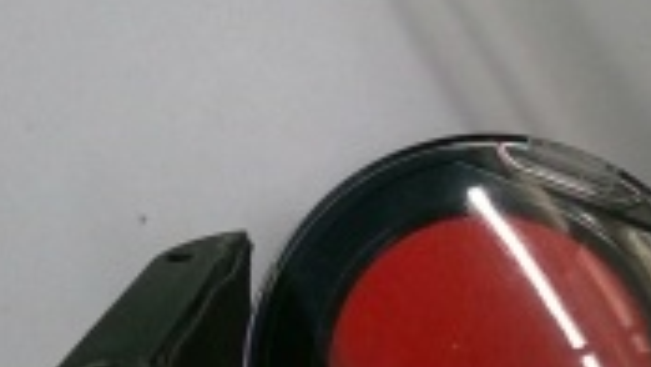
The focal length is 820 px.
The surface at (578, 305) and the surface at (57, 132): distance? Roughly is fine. Approximately 0.09 metres.
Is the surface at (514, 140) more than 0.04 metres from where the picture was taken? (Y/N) Y.
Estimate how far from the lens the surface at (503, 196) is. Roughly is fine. Approximately 0.09 metres.
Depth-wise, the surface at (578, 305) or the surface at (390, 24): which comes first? The surface at (578, 305).
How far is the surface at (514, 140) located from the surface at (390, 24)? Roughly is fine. Approximately 0.05 metres.
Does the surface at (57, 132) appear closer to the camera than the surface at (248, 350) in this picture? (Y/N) N.
